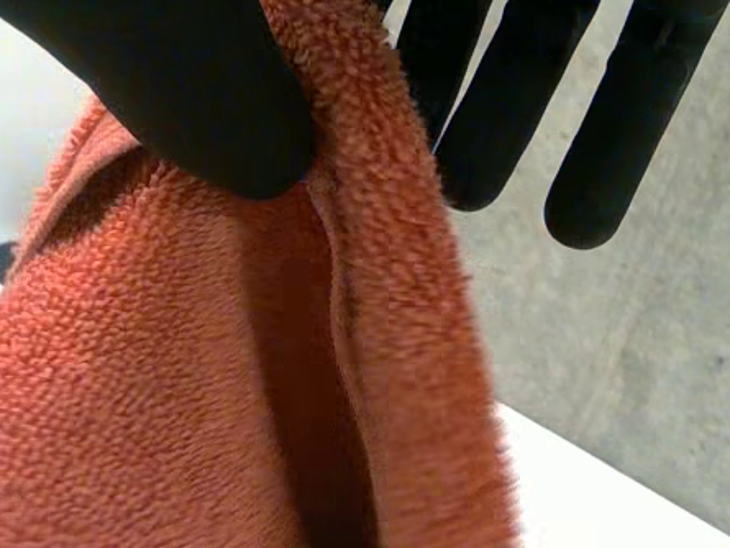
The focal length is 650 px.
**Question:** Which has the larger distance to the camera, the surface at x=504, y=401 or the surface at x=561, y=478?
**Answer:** The surface at x=504, y=401

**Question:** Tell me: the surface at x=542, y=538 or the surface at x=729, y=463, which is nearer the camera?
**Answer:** The surface at x=542, y=538

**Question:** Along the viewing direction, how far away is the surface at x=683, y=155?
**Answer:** 0.647 meters

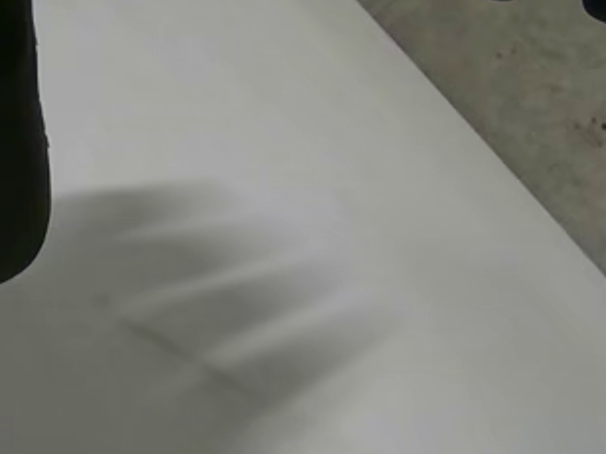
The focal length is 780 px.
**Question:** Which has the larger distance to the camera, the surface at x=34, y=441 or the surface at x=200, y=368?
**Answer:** The surface at x=200, y=368

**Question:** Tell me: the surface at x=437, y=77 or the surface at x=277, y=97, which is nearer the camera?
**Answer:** The surface at x=277, y=97

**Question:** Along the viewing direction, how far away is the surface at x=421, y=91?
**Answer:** 0.635 meters

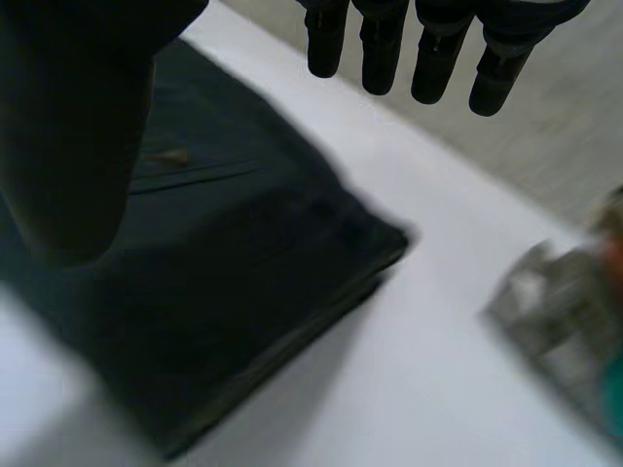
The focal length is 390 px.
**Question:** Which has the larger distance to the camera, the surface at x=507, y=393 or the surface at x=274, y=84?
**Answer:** The surface at x=274, y=84

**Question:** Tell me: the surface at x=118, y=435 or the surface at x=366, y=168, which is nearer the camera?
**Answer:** The surface at x=118, y=435

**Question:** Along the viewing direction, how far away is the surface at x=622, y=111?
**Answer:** 0.523 meters

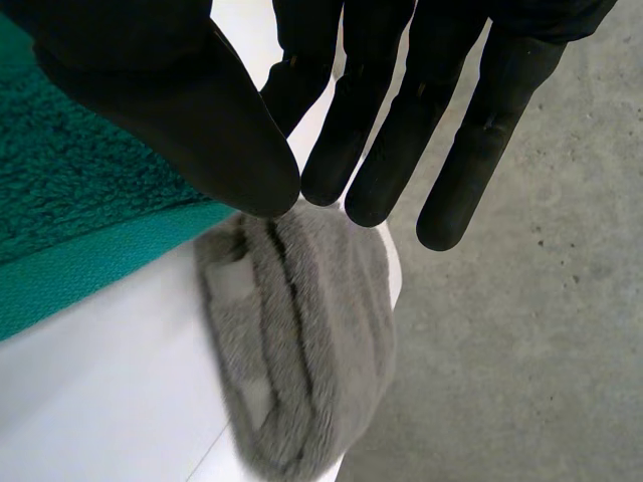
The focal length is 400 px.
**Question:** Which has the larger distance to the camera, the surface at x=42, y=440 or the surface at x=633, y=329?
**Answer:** The surface at x=633, y=329

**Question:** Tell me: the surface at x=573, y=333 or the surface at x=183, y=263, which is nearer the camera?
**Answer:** The surface at x=183, y=263

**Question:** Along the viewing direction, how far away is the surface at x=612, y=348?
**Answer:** 0.593 meters

